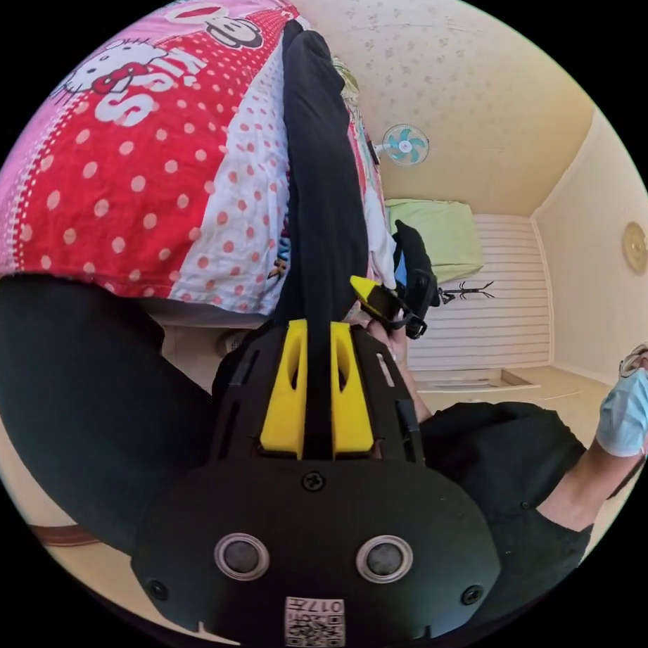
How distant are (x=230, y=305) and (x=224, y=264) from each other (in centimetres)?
4.2

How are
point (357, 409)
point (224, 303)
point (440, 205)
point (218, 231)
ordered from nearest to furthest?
point (357, 409) → point (218, 231) → point (224, 303) → point (440, 205)

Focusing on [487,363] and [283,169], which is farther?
[487,363]

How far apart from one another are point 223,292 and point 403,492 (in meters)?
0.17

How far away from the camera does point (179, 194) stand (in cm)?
7.8

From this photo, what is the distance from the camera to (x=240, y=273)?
14.7 centimetres

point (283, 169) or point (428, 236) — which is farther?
point (428, 236)

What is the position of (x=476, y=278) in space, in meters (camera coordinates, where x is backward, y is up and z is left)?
(-2.036, 0.585, -1.929)

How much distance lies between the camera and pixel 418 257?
75.6 centimetres

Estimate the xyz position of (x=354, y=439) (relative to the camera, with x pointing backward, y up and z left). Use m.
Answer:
(-0.062, -0.040, -0.011)

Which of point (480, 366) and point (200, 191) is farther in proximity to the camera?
point (480, 366)

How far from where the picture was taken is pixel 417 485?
0.138ft

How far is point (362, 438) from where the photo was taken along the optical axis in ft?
0.20

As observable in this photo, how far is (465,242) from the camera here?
6.012 feet

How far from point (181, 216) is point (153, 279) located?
43 mm

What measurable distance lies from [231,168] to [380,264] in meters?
0.59

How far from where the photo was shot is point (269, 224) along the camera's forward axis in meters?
0.15

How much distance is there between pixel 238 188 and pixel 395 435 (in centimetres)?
16.7

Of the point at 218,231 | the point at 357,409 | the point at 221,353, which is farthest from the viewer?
the point at 221,353

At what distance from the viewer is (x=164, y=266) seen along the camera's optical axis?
0.09m

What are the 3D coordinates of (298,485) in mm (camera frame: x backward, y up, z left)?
(-44, -44, 7)

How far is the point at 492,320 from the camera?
202.5 cm

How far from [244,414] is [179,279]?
10.3 centimetres
